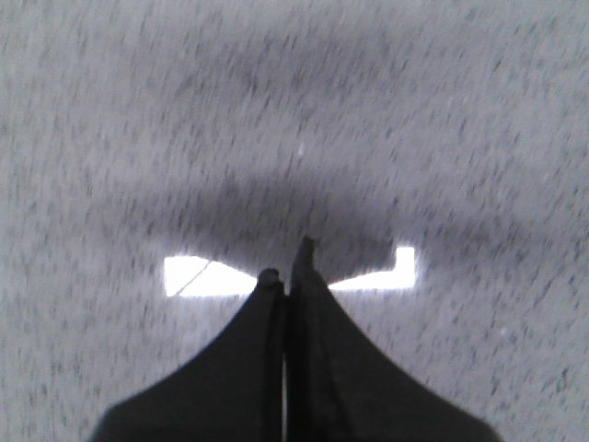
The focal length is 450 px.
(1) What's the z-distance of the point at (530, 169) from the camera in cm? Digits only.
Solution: 20.5
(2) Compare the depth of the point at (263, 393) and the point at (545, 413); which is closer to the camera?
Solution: point at (263, 393)
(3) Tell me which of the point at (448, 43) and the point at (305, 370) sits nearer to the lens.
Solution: point at (305, 370)
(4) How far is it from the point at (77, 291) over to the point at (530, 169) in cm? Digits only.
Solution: 21.5
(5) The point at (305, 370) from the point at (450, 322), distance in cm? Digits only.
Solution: 14.3
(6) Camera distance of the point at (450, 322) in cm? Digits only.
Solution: 20.8
